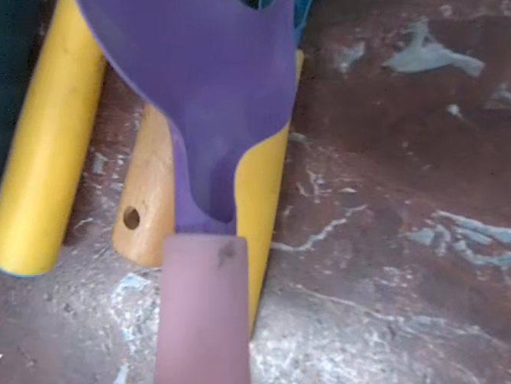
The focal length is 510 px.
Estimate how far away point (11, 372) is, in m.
0.214
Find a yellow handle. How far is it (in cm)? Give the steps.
Pixel: (60, 107)
Edges: (17, 122), (89, 140)
Span in pixels = √((89 - 17)² + (140 - 122)²) = 74 px
Physical span ≈ 2.4 cm
Distance = focal length × physical span / span in pixels = 510 × 2.4 / 74 = 16.5 cm
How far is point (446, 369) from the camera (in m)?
0.165
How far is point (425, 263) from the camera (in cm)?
16.1
